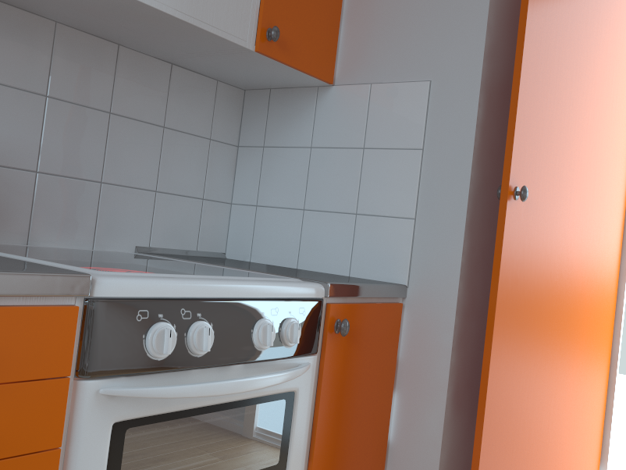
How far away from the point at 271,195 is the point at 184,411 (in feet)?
3.30

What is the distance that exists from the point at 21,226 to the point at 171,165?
489 mm

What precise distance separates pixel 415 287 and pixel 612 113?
0.92 metres

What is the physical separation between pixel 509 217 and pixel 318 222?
1.88ft

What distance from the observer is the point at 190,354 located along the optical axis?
120 cm

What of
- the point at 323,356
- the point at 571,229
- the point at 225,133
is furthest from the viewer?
the point at 225,133

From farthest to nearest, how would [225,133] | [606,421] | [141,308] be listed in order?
[606,421]
[225,133]
[141,308]

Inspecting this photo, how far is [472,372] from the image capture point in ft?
6.12

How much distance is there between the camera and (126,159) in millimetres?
1892

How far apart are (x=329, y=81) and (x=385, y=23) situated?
229 mm

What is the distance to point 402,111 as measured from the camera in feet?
6.16

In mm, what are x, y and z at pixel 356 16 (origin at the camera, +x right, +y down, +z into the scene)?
(126, -638, 2001)

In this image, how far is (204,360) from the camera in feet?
4.03

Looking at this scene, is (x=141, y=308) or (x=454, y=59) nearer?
(x=141, y=308)

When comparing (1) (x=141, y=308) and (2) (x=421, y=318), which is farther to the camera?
(2) (x=421, y=318)

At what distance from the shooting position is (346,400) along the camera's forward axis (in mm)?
1640

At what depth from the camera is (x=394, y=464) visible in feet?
5.97

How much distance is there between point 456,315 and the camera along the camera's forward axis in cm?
175

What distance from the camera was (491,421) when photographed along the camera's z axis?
1699mm

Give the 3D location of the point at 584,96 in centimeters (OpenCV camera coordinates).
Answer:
(79, -40, 199)

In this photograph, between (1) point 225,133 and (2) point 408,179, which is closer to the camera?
(2) point 408,179

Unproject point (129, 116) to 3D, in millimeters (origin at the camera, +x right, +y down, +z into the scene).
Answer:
(-501, -323, 1887)

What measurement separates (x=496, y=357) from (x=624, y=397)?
1144 cm
